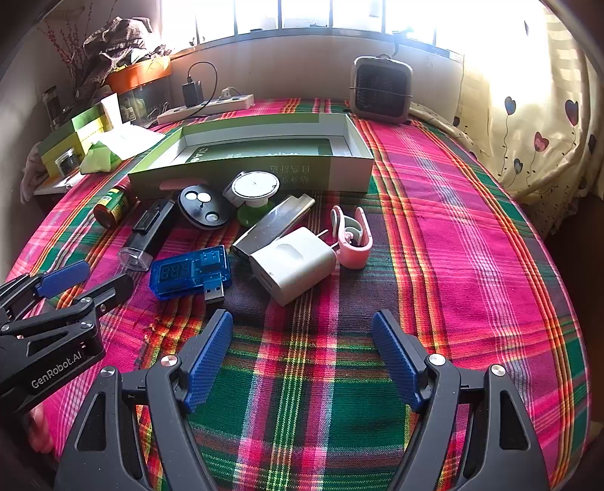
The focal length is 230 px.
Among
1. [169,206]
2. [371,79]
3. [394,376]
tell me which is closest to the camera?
[394,376]

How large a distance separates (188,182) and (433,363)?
21.5 cm

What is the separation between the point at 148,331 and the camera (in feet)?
0.38

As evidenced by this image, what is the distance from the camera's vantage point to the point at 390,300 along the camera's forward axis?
0.13 metres

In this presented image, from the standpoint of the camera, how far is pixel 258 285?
13.9 centimetres

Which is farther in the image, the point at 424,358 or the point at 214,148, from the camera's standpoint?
the point at 214,148

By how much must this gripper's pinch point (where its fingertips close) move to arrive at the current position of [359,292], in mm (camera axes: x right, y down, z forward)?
(34, -13, 6)

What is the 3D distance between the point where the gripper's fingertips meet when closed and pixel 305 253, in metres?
0.04

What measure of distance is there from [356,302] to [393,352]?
0.05m

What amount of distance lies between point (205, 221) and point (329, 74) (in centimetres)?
58.5

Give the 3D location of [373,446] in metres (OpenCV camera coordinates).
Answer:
(0.034, 0.090, 0.076)

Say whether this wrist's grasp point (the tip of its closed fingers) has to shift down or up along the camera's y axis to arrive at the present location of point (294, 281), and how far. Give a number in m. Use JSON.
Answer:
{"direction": "up", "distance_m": 0.022}

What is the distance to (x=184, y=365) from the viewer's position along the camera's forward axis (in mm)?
68

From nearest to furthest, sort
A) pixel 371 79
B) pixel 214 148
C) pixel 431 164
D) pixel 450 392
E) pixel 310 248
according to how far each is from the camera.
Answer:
pixel 450 392, pixel 310 248, pixel 431 164, pixel 214 148, pixel 371 79

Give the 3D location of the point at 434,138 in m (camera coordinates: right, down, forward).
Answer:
(0.254, -0.219, 0.349)

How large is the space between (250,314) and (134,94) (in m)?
0.76

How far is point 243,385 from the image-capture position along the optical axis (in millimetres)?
99

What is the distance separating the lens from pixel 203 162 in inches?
7.07

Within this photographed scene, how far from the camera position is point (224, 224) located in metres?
0.17

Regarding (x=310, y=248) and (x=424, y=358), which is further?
(x=310, y=248)

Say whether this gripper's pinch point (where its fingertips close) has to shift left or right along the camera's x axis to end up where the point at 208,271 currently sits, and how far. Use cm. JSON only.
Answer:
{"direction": "left", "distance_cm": 5.7}

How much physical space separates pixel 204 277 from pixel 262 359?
0.06 m

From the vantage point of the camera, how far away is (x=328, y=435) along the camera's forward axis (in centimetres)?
8.2

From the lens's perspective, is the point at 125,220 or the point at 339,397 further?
the point at 125,220

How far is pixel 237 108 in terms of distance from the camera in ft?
1.48

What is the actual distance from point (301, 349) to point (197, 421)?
0.221 ft

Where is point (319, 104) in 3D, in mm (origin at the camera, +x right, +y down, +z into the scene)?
(46, -353, 470)
